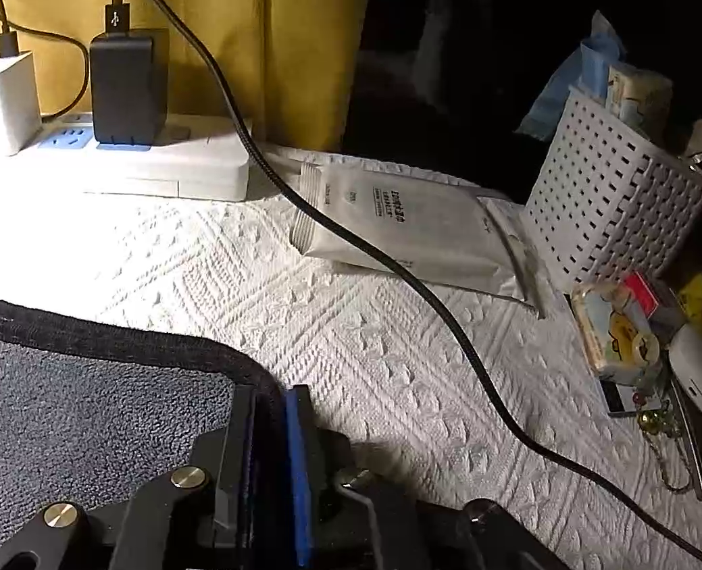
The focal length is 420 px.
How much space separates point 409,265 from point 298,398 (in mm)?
120

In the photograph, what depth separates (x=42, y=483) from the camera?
0.09 m

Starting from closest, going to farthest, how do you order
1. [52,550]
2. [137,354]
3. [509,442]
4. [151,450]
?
[52,550], [151,450], [137,354], [509,442]

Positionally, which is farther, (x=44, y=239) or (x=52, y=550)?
(x=44, y=239)

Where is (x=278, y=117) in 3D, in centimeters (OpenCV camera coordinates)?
(-4.8, -11.9, 27.6)

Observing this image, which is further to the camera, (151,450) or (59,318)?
(59,318)

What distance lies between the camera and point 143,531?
2.17 inches

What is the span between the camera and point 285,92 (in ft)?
0.86

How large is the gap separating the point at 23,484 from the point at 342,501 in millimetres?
100

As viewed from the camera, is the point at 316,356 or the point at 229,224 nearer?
the point at 316,356

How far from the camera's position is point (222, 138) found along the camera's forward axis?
24.0 cm

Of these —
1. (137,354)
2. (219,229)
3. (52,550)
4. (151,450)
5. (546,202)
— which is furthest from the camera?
(546,202)

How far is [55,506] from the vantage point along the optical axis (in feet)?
0.18

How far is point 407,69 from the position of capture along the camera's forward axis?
267 millimetres

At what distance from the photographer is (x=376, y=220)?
0.22 m

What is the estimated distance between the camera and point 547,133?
0.918 ft

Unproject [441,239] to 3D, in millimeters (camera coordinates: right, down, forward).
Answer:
(50, -25, 224)

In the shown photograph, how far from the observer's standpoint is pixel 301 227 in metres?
0.21

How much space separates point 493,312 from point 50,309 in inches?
8.67

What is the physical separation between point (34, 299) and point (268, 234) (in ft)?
0.41

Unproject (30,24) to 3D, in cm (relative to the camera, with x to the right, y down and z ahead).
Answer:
(-21.4, -19.0, 18.5)

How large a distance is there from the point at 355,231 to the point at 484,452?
0.12 metres

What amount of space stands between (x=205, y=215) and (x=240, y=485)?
6.81 inches
